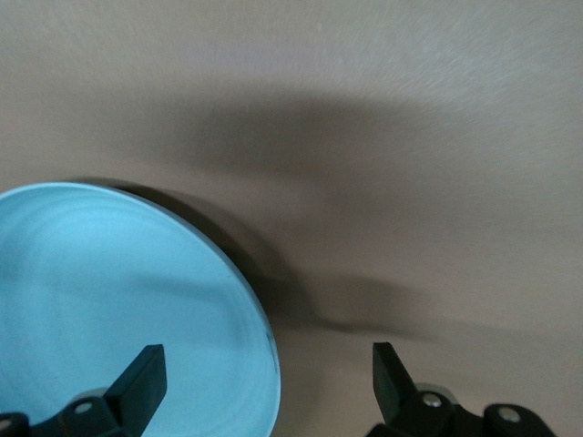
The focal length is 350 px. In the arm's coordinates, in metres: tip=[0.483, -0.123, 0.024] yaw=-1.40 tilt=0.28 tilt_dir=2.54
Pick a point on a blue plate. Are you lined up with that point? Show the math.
Blue plate: pixel (107, 277)
Going straight down, the gripper lands at: (284, 312)
Gap right in the image ~ -0.103 m
Gap up in the image ~ 0.014 m
Image right, in the arm's axes = (cos(yaw), sin(yaw)) = (cos(-1.40), sin(-1.40)) = (0.170, -0.985)
Image up, in the arm's axes = (-sin(yaw), cos(yaw)) = (0.985, 0.170)
Move = gap right * image right + gap up * image up = -0.103 * (0.170, -0.985) + 0.014 * (0.985, 0.170) = (-0.004, 0.104) m
New position = tip + move = (0.483, -0.123) + (-0.004, 0.104) = (0.479, -0.019) m
Length of the move = sqrt((-0.004)**2 + 0.104**2) = 0.104 m
Lined up (within 0.02 m)? 0.104 >= 0.02, so no
